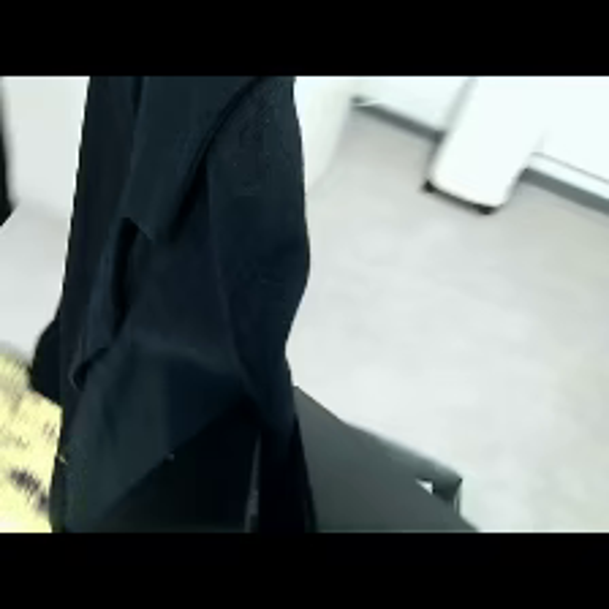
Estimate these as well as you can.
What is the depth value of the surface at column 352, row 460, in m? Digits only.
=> 0.121
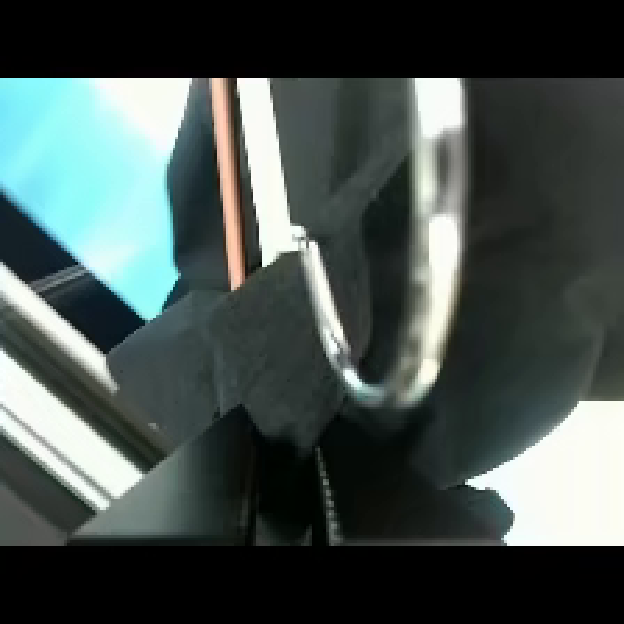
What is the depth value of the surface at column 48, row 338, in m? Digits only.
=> 0.412
